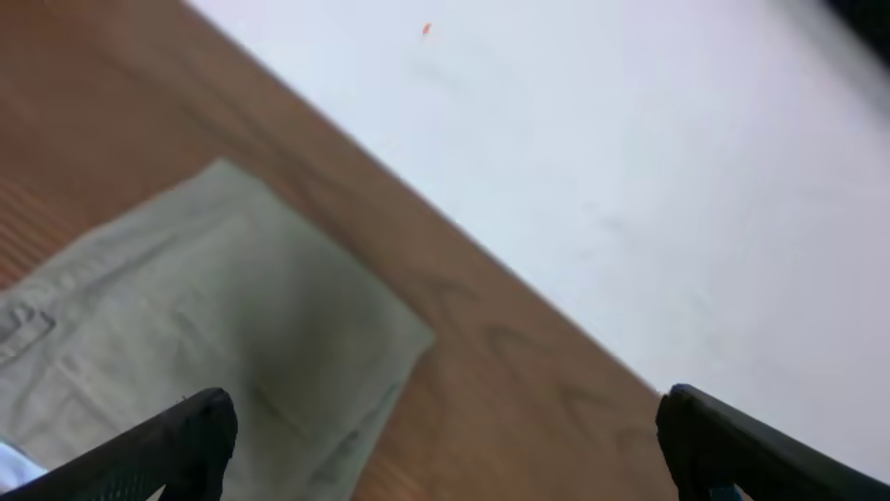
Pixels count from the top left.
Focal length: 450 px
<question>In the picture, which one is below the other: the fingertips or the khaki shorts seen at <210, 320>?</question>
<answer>the fingertips</answer>
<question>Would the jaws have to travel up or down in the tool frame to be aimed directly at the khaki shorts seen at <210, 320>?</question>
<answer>down</answer>
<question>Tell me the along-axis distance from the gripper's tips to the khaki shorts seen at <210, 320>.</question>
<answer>about 20.2 cm</answer>
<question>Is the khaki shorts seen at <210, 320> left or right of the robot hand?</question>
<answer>left</answer>
